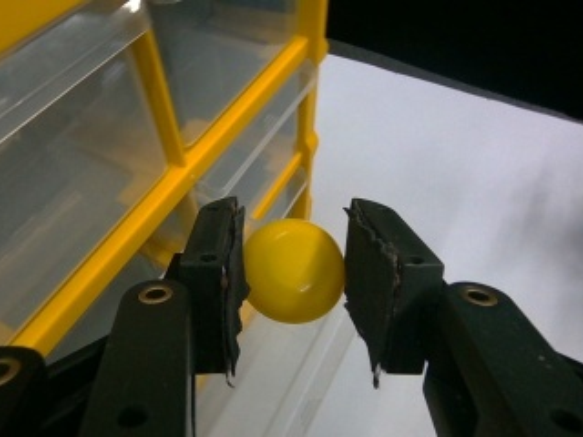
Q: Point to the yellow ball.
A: <294, 272>
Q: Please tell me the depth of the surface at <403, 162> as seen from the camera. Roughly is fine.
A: 47 centimetres
